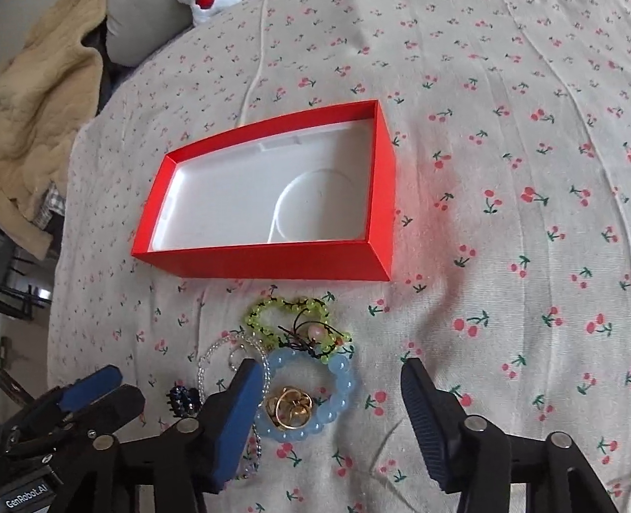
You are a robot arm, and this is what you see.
the surface at (583, 390) ↔ the surface at (439, 368) distance	9 cm.
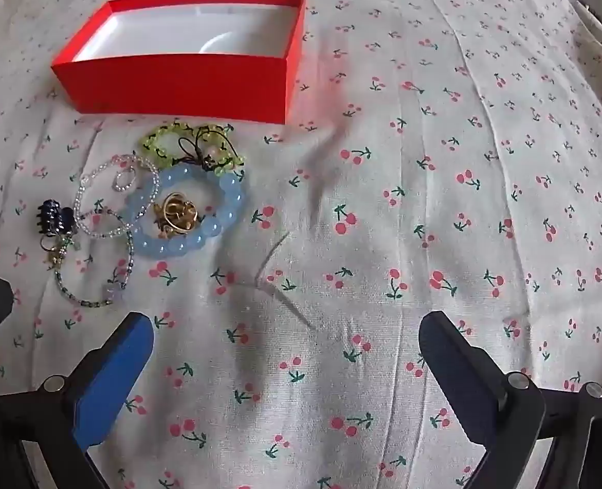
the surface at (130, 201) ↔ the surface at (54, 234) distance	6 cm.
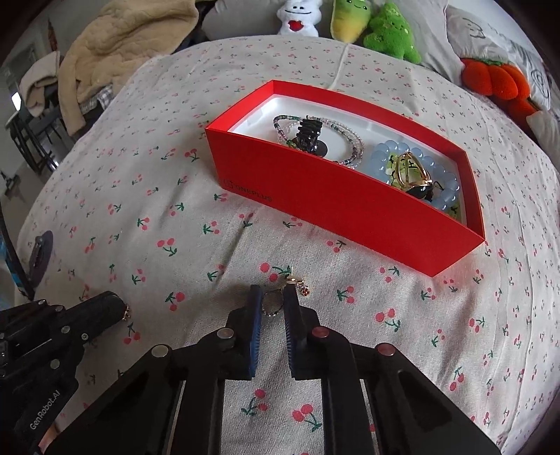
the surface at (315, 215) ↔ the surface at (431, 303) distance	10 cm.
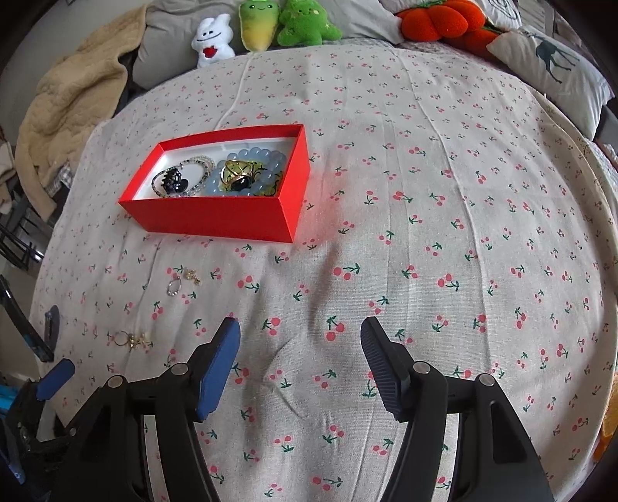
the surface at (319, 280) ↔ the surface at (145, 366) distance	17 cm.
